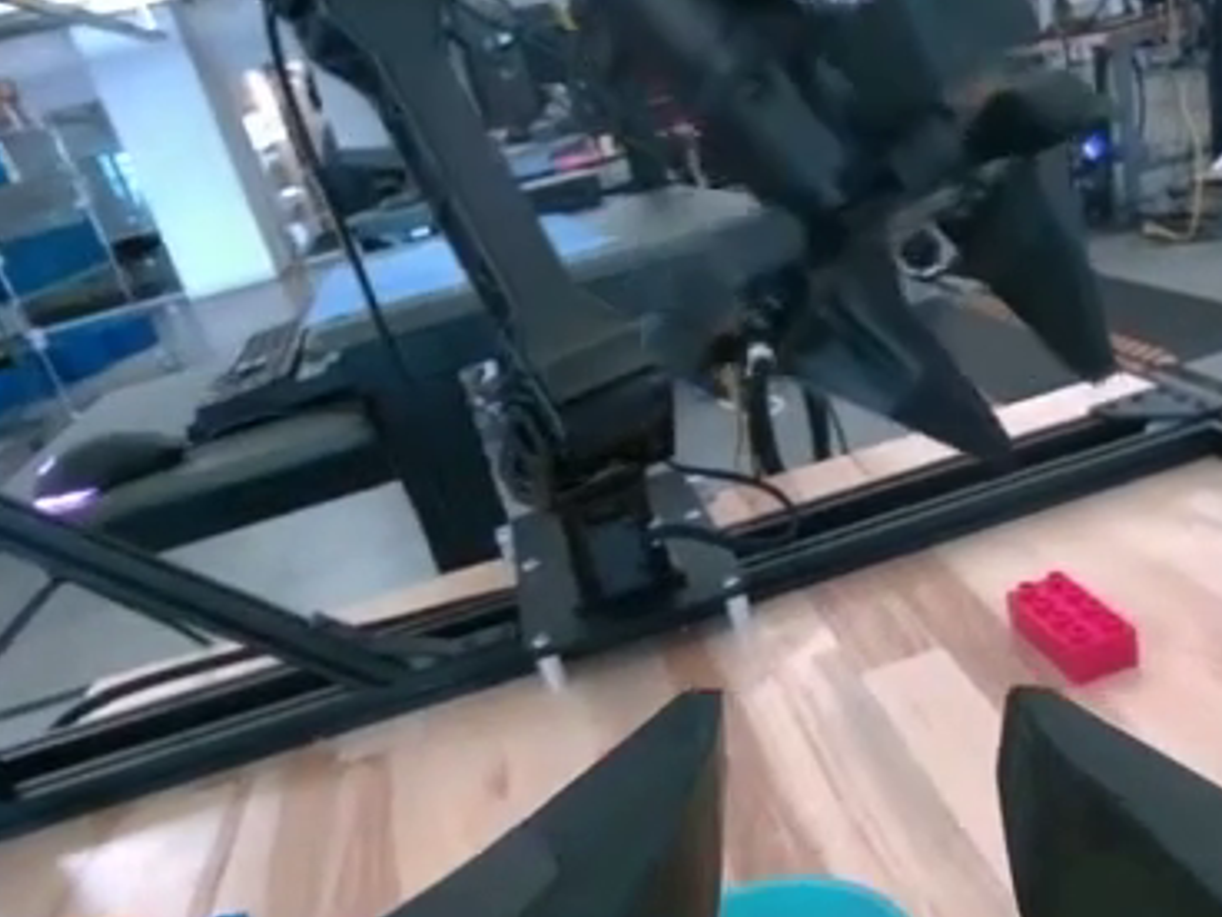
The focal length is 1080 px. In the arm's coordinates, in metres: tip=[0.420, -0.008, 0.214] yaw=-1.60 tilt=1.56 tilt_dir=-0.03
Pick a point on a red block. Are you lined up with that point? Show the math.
Red block: at (1074, 626)
Where the gripper would land if lowered straight down: below the image
Error right in the image ≈ 0.089 m
Error up in the image ≈ 0.343 m
Image right, in the arm's axes = (cos(yaw), sin(yaw)) = (cos(-1.60), sin(-1.60)) = (-0.029, -1.000)
Image up, in the arm's axes = (-sin(yaw), cos(yaw)) = (1.000, -0.029)
Move = error right × image right + error up × image up = 0.089 × (-0.029, -1.000) + 0.343 × (1.000, -0.029) = (0.340, -0.099) m
New position = tip + move = (0.420, -0.008) + (0.340, -0.099) = (0.760, -0.107) m
Distance to move = √(0.340² + (-0.099)²) = 0.354 m
Lined up (within 0.02 m)? 0.354 ≥ 0.02, so no
